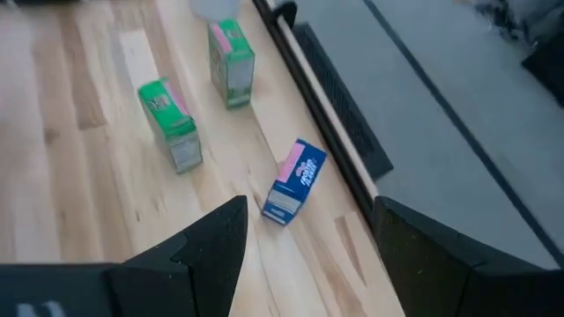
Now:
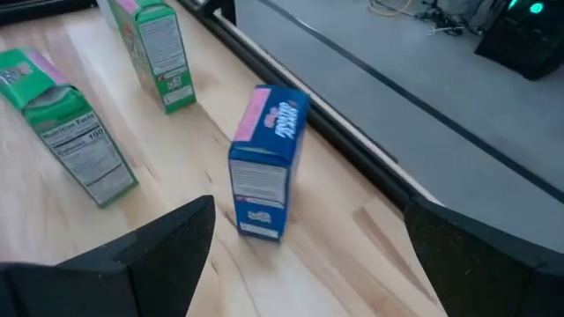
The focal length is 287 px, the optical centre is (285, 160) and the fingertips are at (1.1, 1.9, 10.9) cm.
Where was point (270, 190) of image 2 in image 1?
[289, 205]
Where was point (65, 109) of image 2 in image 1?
[184, 130]
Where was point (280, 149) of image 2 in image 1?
[301, 193]
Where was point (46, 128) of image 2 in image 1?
[172, 139]
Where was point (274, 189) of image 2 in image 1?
[291, 205]
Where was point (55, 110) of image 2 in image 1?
[179, 130]
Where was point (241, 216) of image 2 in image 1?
[267, 208]
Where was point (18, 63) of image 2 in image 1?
[161, 94]
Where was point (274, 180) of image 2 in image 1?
[293, 202]
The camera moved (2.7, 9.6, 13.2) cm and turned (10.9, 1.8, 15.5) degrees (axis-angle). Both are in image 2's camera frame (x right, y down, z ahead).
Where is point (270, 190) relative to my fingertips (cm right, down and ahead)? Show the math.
In image 1: (289, 205)
Lens distortion: small
Without the rotation = (289, 205) rotated by (-10.9, -1.8, -15.5) degrees = (300, 261)
Parallax in y = 261 - 190 = 71 px
Pixels from centre = 261 - 160 = 101 px
Depth = (focal length * move down - pixels from centre * move ahead) / parallax = (287 * 9.6 - 101 * 13.2) / 71 = (2755.2 - 1333.2) / 71 = 1422 / 71 = 20.0 cm
Right of the camera = (x - centre x) * depth / focal length = (270 - 285) * 20.0 / 287 = -1.0 cm
Down from the camera = (y - centre y) * depth / focal length = (190 - 160) * 20.0 / 287 = 2.1 cm
Offset = (right, down, depth) - fingertips = (-1.0, 2.1, 20.0) - (1.1, 1.9, 10.9) = (-2.1, 0.2, 9.1) cm
If I closed now, would that point be between the fingertips? no
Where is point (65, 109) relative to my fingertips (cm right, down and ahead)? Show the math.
In image 1: (184, 130)
Lens distortion: small
Without the rotation = (184, 130) rotated by (-10.9, -1.8, -15.5) degrees = (176, 214)
Parallax in x = 176 - 65 = 111 px
Pixels from centre = 176 - 285 = -109 px
Depth = (focal length * move right - pixels from centre * move ahead) / parallax = (287 * 2.7 - (-109) * 13.2) / 111 = (774.9 - (-1438.8)) / 111 = 2213.7 / 111 = 19.9 cm
Right of the camera ~ -15.5 cm
Down from the camera ~ -3.6 cm
Offset = (right, down, depth) - fingertips = (-15.5, -3.6, 19.9) - (1.1, 1.9, 10.9) = (-16.6, -5.5, 9.0) cm
If I closed now, would that point be between the fingertips? no
